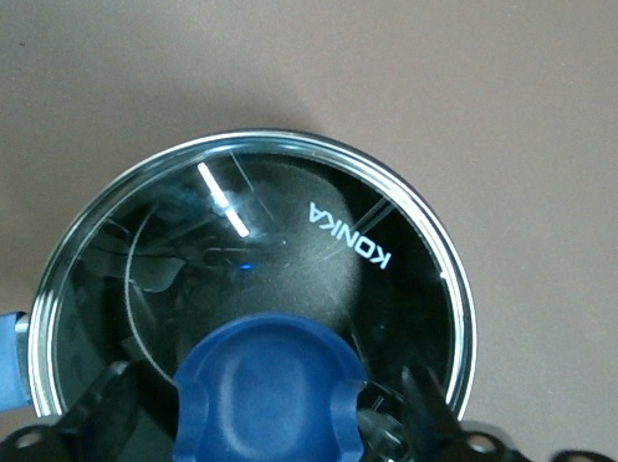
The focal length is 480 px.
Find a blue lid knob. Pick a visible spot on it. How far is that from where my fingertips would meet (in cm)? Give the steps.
Where the fingertips would meet: at (270, 394), depth ~ 16.4 cm
Blue lid knob: at (271, 407), depth ~ 14.0 cm
Forward = object depth - fingertip depth = 14.0 - 16.4 = -2.4 cm
Right of the fingertips ~ 0.2 cm
Down from the fingertips ~ -0.5 cm
Total distance = sqrt(forward**2 + right**2 + down**2) = sqrt((-2.4)**2 + 0.2**2 + (-0.5)**2) = 2.5 cm
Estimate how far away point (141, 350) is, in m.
0.206
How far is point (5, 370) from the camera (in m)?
0.178
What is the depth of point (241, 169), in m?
0.189
